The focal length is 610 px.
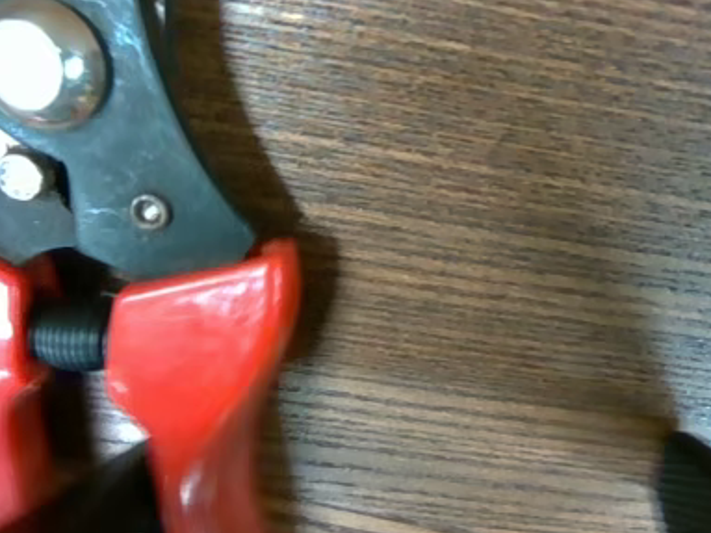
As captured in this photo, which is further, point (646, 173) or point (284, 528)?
point (284, 528)

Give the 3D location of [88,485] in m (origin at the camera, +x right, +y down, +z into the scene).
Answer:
(-0.032, 0.026, 0.078)

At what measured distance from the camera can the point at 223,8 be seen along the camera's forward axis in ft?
0.242

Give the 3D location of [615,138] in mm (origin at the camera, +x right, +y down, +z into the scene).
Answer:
(34, -17, 74)

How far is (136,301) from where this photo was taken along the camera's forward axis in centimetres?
7.5

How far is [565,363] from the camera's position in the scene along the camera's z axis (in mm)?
87

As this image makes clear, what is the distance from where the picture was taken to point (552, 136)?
0.075 meters

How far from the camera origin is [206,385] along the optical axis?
0.078m

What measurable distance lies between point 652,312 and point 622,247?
0.038ft

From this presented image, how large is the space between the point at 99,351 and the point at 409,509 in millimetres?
55

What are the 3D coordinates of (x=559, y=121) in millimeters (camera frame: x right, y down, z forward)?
(26, -19, 74)

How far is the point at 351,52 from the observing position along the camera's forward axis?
7.4 cm

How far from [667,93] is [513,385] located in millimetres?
47

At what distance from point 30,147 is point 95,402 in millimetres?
45

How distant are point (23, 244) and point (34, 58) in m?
0.022

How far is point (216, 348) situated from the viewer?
76mm

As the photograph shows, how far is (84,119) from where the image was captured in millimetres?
68

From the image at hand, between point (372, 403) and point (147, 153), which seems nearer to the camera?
point (147, 153)

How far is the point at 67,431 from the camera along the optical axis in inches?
4.00

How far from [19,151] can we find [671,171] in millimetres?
79
